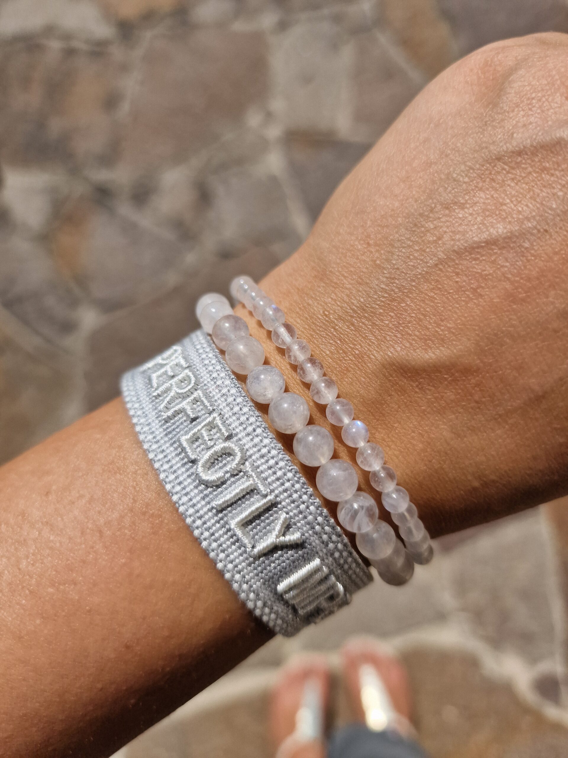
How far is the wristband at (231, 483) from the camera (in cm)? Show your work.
Endpoints: (151, 359), (327, 616)
True size ≈ 6.3 cm
Size in the image = √((327 - 151)² + (616 - 359)²) = 311 px
Focal length ≈ 500 px
Depth = focal length × true size / size in the image = 500 × 6.3 / 311 = 10.1 cm
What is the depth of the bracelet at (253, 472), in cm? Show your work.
Endpoints: (150, 360), (324, 616)
True size ≈ 6.2 cm
Size in the image = √((324 - 150)² + (616 - 360)²) = 310 px
Depth = focal length × true size / size in the image = 500 × 6.2 / 310 = 10.0 cm
